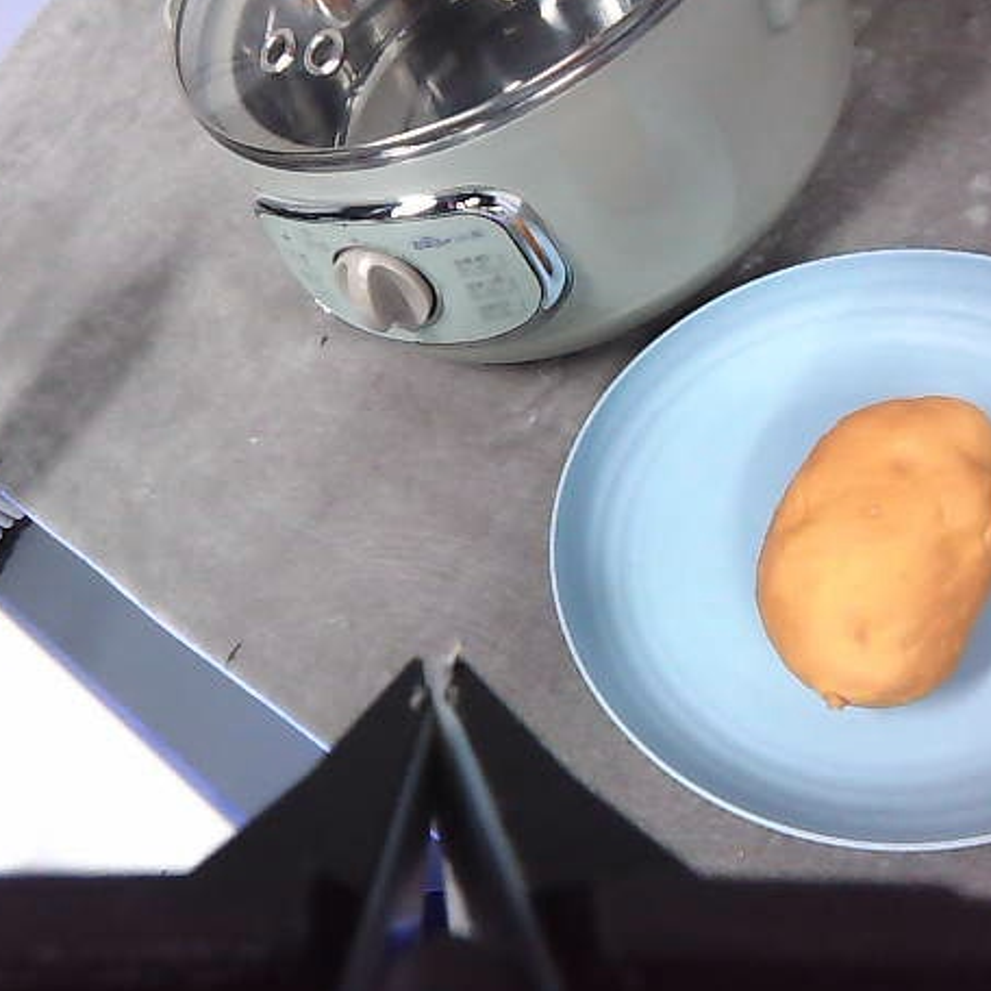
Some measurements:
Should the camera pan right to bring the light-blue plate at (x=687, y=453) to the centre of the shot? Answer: yes
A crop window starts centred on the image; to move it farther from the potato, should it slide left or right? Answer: left
